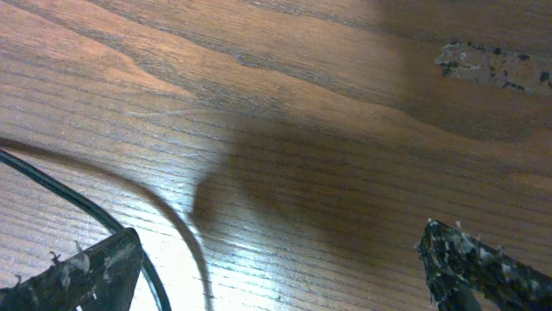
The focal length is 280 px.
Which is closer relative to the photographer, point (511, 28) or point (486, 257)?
point (486, 257)

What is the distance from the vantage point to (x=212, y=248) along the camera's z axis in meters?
0.123

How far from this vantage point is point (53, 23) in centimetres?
12.7

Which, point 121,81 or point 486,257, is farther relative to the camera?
point 121,81

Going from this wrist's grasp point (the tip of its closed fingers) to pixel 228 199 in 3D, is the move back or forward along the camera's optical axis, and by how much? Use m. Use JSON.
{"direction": "forward", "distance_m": 0.028}

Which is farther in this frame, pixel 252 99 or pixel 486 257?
pixel 252 99

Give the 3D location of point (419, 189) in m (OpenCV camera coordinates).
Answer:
(0.062, 0.015, 0.118)

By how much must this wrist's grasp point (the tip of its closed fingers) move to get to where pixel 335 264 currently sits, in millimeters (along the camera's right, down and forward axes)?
(27, 13, 25)

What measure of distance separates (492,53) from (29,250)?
222 millimetres

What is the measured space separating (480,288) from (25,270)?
0.580ft

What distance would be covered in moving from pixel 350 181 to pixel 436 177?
3.6 cm

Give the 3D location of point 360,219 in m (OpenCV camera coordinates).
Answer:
(0.037, 0.028, 0.119)

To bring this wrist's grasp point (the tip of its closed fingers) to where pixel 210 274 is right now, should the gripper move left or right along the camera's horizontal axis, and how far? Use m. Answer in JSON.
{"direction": "left", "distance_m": 0.028}

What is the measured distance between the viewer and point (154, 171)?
124 millimetres

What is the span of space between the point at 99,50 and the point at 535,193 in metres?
0.198

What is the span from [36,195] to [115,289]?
0.078 meters

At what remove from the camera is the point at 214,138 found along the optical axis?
12.3 centimetres

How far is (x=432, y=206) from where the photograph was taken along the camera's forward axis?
0.386 feet

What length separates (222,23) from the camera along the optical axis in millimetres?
123

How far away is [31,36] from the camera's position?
127 mm

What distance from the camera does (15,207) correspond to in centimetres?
12.8

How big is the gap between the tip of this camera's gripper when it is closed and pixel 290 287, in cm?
3.6

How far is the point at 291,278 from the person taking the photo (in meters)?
0.121

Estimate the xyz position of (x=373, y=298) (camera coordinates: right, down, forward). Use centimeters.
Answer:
(4.3, 6.2, 11.9)

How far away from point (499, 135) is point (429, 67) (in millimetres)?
40
